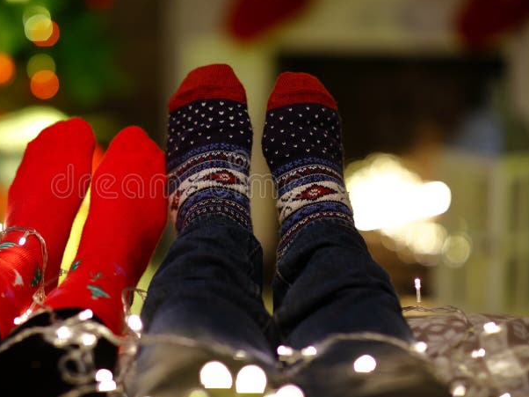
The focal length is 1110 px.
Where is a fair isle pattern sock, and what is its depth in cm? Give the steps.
Pixel: (304, 155)
Edge pixels: (283, 253), (297, 74)
Size in the image = √((297 − 283)² + (253 − 74)²) = 180 px
Actual size ≈ 22.5 cm
Depth = focal length × actual size ÷ size in the image = 1110 × 22.5 ÷ 180 = 138.8 cm
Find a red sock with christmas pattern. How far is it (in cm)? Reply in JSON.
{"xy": [30, 215], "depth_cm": 136.4}
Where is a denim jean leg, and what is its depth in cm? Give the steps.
Pixel: (204, 303)
Edge pixels: (165, 391), (239, 225)
Size in the image = √((239 − 165)² + (391 − 225)²) = 182 px
Actual size ≈ 17.8 cm
Depth = focal length × actual size ÷ size in the image = 1110 × 17.8 ÷ 182 = 108.6 cm
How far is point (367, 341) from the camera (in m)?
1.032
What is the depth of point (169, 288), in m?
1.105
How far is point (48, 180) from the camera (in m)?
1.432
